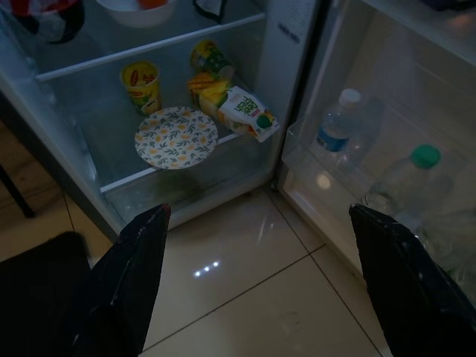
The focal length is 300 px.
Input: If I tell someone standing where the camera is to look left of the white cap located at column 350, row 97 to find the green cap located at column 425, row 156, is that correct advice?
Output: no
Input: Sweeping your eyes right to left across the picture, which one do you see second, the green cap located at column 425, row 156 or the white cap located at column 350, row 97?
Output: the white cap
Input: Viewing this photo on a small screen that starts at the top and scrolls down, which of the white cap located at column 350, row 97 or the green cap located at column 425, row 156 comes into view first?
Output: the white cap
